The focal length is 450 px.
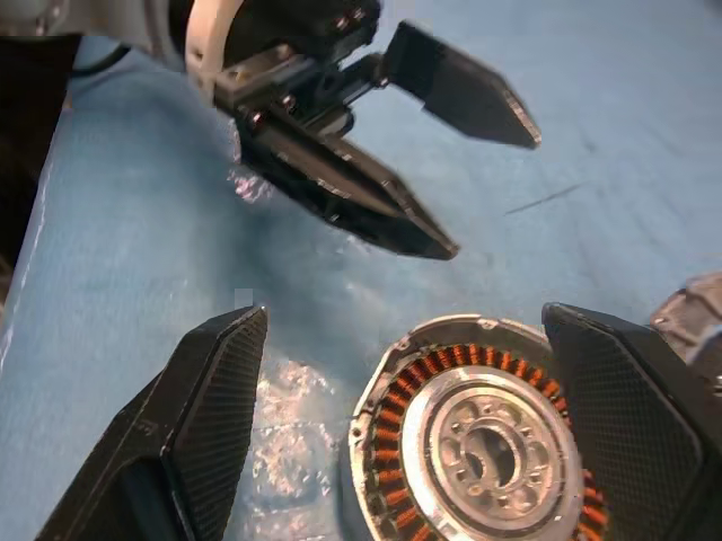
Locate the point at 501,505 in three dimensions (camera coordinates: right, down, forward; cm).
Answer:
(4.5, 7.1, 13.1)

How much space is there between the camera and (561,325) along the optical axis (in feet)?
0.317

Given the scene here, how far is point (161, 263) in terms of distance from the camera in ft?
0.616

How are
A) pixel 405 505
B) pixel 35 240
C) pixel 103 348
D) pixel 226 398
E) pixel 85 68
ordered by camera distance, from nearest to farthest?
1. pixel 226 398
2. pixel 405 505
3. pixel 103 348
4. pixel 35 240
5. pixel 85 68

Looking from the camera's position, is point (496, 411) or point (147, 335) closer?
point (496, 411)

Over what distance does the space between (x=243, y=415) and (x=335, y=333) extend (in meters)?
0.099

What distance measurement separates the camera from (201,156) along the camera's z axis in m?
0.224

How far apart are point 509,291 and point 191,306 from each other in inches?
5.73

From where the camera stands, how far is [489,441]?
0.460 ft

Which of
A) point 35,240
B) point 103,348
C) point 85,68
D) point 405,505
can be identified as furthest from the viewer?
point 85,68

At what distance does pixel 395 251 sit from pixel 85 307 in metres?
0.124

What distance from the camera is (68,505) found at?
55mm

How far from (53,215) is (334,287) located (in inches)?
5.03

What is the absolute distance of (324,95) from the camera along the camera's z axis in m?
0.173

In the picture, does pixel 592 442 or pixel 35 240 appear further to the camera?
pixel 35 240

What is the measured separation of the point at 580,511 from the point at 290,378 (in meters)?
0.107

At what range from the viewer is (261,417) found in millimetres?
161

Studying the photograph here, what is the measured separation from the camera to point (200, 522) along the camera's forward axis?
0.217 ft

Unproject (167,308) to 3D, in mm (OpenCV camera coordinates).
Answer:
(-75, 15, 177)

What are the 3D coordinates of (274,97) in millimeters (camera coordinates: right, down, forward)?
(-26, -58, 148)

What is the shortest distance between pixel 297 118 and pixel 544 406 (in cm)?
13.7

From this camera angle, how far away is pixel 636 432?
7.0 centimetres
